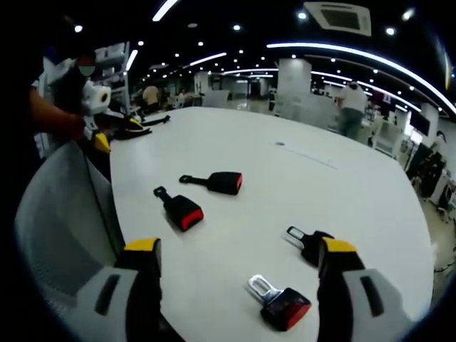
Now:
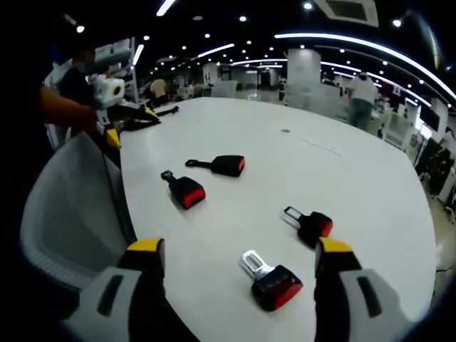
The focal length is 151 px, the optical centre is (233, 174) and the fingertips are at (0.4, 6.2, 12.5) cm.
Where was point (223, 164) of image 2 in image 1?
[219, 181]
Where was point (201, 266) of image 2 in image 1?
[206, 291]
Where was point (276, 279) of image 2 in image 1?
[284, 301]
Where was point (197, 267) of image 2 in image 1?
[201, 292]
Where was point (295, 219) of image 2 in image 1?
[298, 239]
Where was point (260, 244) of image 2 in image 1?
[265, 267]
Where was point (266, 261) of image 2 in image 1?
[274, 284]
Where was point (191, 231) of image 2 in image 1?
[191, 254]
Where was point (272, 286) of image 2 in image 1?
[281, 308]
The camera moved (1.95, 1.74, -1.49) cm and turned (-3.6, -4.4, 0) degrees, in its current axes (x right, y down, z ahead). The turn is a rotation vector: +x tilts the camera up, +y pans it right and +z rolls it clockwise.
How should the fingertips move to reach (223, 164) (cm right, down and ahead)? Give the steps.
Same point in image 1: (219, 181)
Lens distortion: small
Without the rotation = (219, 181) rotated by (3.6, 4.4, 0) degrees = (231, 171)
Parallax in x = 231 − 223 = 8 px, too small to triangulate
Estimated depth ≈ 33.5 cm
Right of the camera = (x − centre x) × depth ÷ focal length = (223 − 233) × 33.5 ÷ 151 = -2.2 cm
Down from the camera = (y − centre y) × depth ÷ focal length = (164 − 174) × 33.5 ÷ 151 = -2.2 cm
Offset = (right, down, depth) − fingertips = (-2.2, -2.2, 33.5) − (0.4, 6.2, 12.5) = (-2.6, -8.4, 21.0) cm
Between the fingers? no
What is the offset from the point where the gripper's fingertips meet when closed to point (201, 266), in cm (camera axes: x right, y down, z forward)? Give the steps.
Same point in image 1: (206, 291)
Lens distortion: too large to triangulate
Estimated depth ≈ 17.6 cm
Right of the camera ≈ -4.4 cm
Down from the camera ≈ 12.8 cm
Offset = (right, down, depth) − fingertips = (-4.4, 12.8, 17.6) − (0.4, 6.2, 12.5) = (-4.8, 6.6, 5.1) cm
Between the fingers? no
